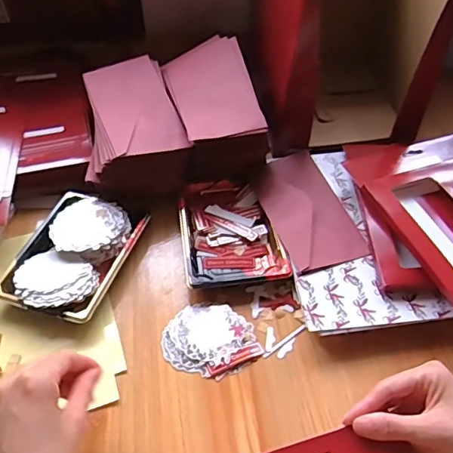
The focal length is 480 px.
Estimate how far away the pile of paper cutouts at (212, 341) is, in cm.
49.2
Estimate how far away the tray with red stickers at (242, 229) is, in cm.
57.4
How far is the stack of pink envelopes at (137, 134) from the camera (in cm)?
61.7
